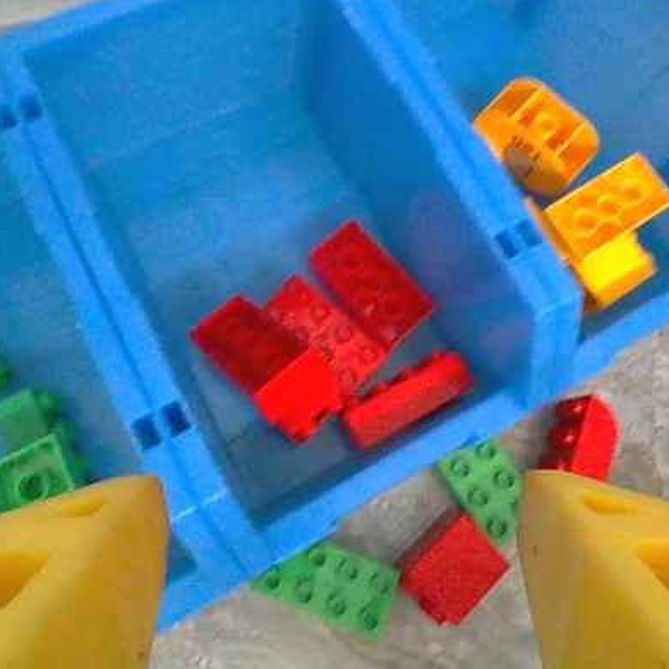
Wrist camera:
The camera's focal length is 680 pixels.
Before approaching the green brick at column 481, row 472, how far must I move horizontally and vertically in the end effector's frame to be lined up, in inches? 2.8 inches to the right; 6.5 inches down
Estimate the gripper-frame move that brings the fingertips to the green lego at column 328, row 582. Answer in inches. 0.2 inches to the left; 7.7 inches down; 5.7 inches forward
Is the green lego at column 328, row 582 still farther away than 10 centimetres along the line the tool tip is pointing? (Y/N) Y
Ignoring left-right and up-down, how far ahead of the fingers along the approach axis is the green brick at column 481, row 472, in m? 0.185 metres
